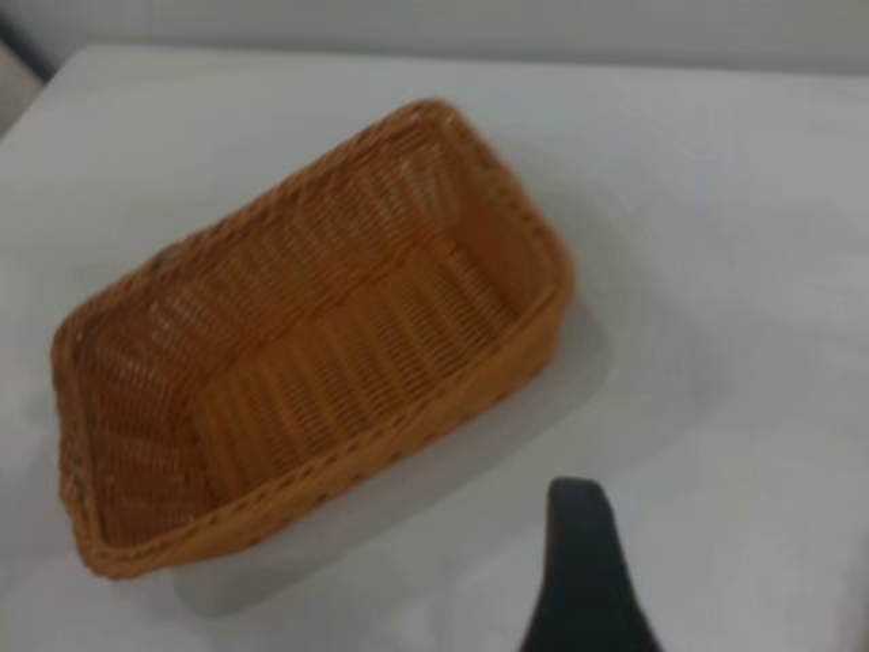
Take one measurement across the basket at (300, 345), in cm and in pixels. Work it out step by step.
Real span ≈ 28.3 cm
Opposite edges: (61, 488), (532, 206)
Apparent span = √((532 − 61)² + (488 − 206)²) = 549 px
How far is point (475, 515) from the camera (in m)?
0.431
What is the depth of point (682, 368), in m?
0.434
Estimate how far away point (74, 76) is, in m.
0.837
